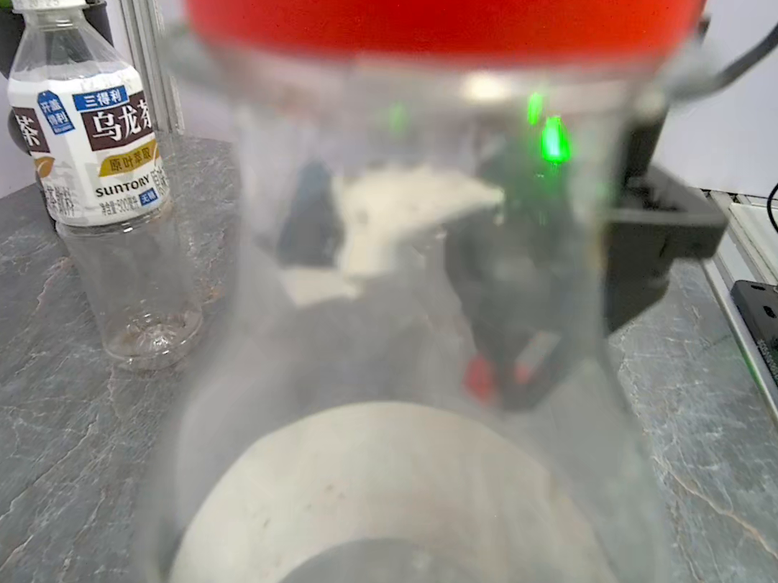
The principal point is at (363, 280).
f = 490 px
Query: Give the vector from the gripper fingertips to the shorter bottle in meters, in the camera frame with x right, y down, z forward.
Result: (-0.141, -0.132, 0.134)
